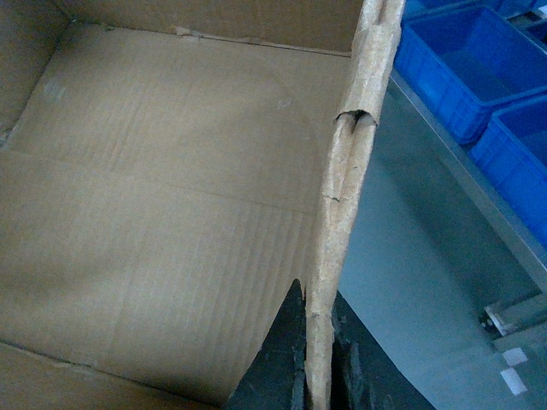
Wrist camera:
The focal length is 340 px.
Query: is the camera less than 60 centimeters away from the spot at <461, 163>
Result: No
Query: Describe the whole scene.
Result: The camera looks down into an open, empty-looking cardboard box whose worn edge runs down the middle of the view. Dark gripper fingers reach up from the bottom on either side of that edge. To the right are a smooth grey floor, a metal frame and several blue plastic bins.
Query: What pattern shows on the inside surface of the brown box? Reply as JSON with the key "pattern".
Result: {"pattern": "faint parallel lines"}
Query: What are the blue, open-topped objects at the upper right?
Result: Plastic bins
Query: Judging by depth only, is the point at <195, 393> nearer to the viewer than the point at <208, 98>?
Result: Yes
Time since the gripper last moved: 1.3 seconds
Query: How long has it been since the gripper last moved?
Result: It has been 1.3 seconds since the gripper last moved.
